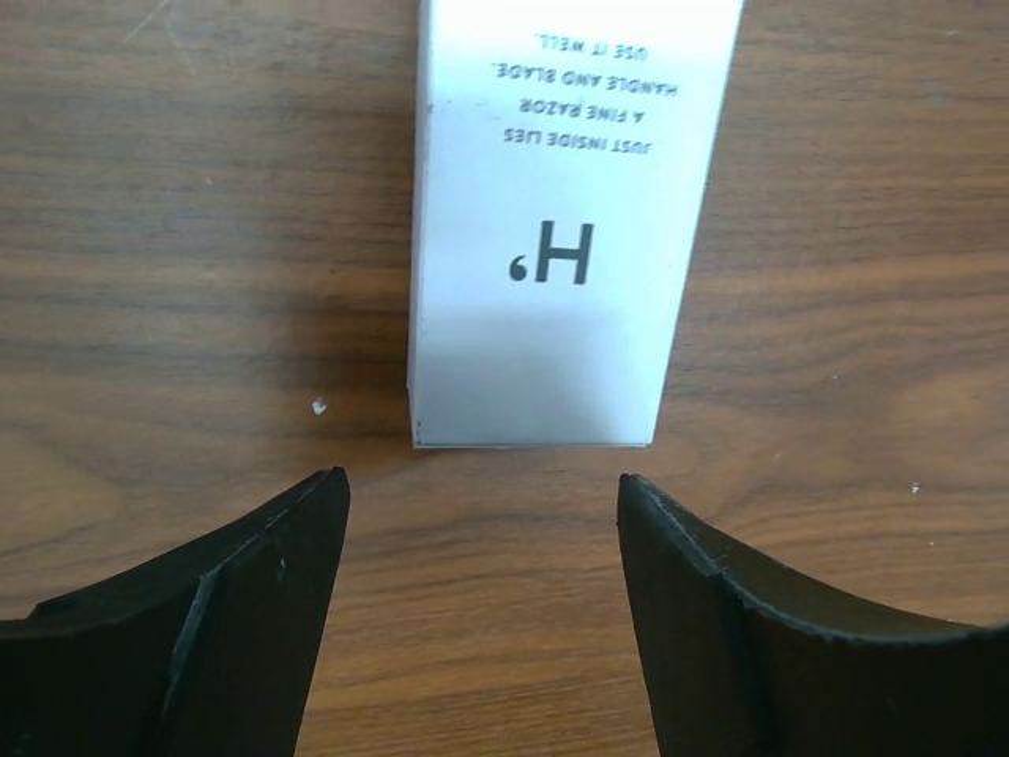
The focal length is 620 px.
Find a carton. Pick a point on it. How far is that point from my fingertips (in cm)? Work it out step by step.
Where the fingertips would meet: at (480, 485), depth: about 14.8 cm
Carton: at (568, 221), depth: about 11.5 cm
Forward = object depth - fingertip depth = 11.5 - 14.8 = -3.3 cm
Right of the fingertips: about 1.8 cm
Down from the fingertips: about -5.5 cm
Distance = sqrt(forward^2 + right^2 + down^2) = sqrt((-3.3)^2 + 1.8^2 + (-5.5)^2) = 6.7 cm
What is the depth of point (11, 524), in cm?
16.1
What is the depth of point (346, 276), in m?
0.151
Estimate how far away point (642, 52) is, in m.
0.105
